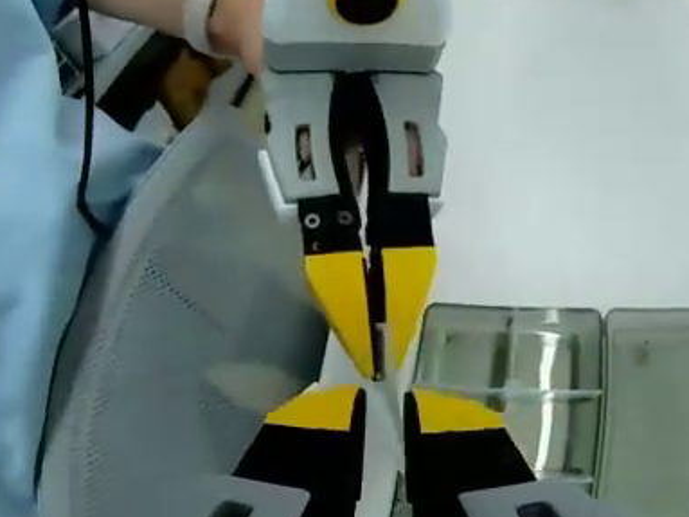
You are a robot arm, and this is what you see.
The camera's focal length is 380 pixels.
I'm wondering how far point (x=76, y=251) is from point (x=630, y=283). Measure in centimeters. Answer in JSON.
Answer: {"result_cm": 39.3}
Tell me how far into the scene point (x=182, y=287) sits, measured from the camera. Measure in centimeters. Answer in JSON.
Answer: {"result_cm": 26.6}
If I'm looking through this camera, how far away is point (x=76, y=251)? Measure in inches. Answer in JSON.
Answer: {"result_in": 7.9}
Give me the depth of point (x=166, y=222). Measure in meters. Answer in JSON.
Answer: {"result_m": 0.247}
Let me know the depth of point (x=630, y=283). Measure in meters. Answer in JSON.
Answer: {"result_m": 0.234}
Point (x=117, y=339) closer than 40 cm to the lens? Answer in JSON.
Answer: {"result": true}
